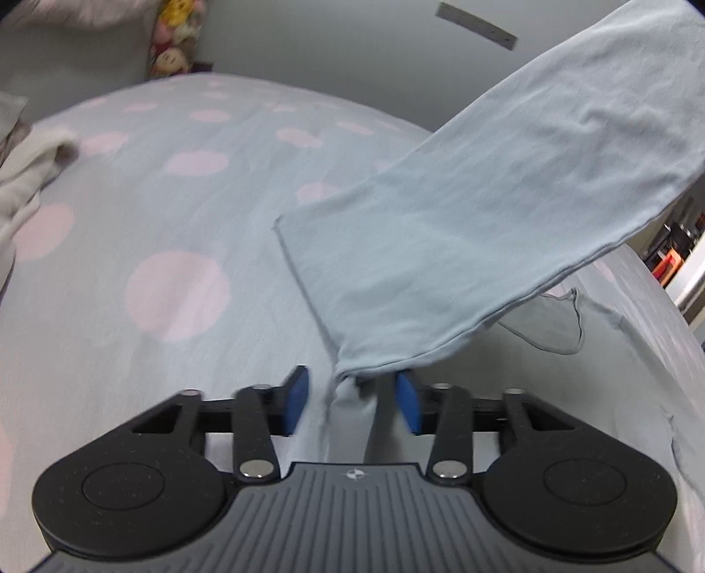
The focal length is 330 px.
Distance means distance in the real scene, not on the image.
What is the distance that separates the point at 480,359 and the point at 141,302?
0.756ft

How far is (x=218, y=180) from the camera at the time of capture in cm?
28.8

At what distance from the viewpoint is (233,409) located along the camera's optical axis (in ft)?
0.281

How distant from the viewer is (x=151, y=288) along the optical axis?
0.587 ft

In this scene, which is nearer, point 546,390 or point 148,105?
point 546,390

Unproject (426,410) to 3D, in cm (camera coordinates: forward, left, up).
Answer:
(9.5, -2.2, -3.6)

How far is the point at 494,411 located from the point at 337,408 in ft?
0.290

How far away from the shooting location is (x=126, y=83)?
1.153 metres

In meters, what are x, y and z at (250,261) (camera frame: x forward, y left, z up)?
(0.224, 0.072, 0.022)

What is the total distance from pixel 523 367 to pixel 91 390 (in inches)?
11.32

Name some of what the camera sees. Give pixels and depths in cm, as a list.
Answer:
- small round white emblem (353, 474): 5.9 cm

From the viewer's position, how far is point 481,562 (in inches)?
1.41

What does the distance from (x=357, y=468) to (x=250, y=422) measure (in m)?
0.033

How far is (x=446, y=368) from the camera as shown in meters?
0.207

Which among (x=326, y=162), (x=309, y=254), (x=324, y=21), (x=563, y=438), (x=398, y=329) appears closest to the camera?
(x=563, y=438)

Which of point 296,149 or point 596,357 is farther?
point 296,149

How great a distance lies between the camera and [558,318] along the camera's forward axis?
0.309 m

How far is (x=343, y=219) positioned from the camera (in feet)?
0.784
